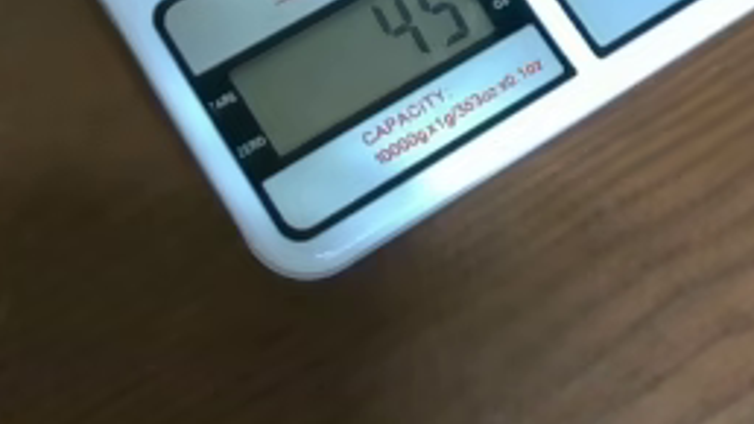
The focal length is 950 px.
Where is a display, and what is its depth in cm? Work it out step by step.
Position in the image: (404, 27)
Edges: (339, 11), (387, 94)
Apparent span = sqrt((387 - 339)^2 + (94 - 11)^2) = 96 px
True span: about 1.9 cm
Distance = focal length * true span / apparent span = 950 * 1.9 / 96 = 18.8 cm
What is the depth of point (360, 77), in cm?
18.7
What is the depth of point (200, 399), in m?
0.182
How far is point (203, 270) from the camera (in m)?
0.190
